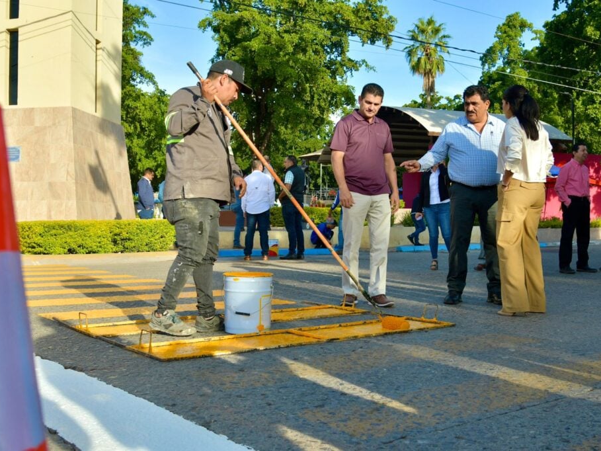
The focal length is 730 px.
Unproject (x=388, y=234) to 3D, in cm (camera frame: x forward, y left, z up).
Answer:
(753, -90, -9)

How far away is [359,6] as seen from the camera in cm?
4209

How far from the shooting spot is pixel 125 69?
41032 mm

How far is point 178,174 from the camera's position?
5403mm

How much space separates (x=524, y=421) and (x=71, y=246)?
12739mm

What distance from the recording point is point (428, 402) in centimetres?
366

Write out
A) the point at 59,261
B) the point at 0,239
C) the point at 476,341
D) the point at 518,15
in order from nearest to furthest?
the point at 0,239 → the point at 476,341 → the point at 59,261 → the point at 518,15

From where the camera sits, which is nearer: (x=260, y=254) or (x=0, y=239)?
(x=0, y=239)

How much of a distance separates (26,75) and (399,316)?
14235 millimetres

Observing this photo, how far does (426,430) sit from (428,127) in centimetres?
2512

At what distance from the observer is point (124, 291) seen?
840 centimetres

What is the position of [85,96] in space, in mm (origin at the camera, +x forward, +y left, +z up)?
(18536, 5404, 3235)

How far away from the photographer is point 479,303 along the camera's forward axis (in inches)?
302

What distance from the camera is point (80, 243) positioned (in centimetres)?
1482

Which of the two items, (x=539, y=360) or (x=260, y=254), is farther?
(x=260, y=254)

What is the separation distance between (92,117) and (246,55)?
64.5 ft

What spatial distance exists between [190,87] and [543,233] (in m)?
19.9

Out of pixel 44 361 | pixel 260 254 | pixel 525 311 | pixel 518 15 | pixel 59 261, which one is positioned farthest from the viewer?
pixel 518 15

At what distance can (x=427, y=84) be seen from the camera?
2513 inches

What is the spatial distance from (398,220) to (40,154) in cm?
1422

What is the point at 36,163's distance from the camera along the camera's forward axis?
17.6 meters

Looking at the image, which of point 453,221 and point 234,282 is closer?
point 234,282

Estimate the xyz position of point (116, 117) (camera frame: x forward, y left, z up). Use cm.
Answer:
(2058, 515, 302)
